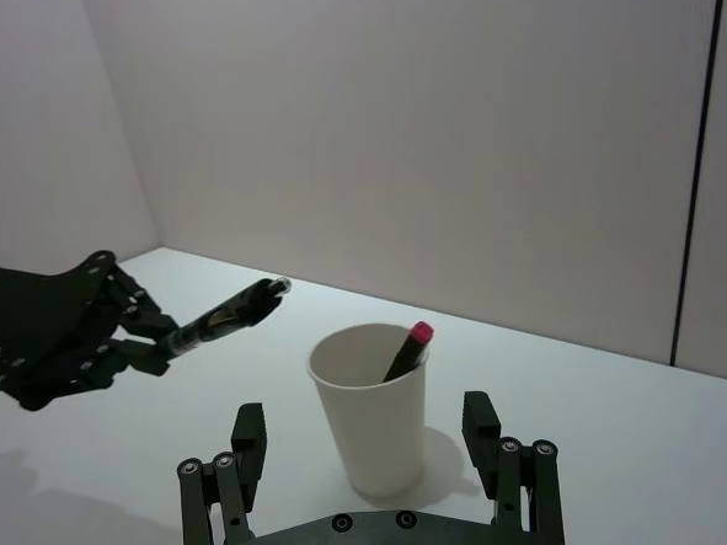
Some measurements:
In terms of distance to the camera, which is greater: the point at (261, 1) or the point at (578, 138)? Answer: The point at (261, 1) is deeper.
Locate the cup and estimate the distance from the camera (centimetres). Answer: (370, 418), 32.3 cm
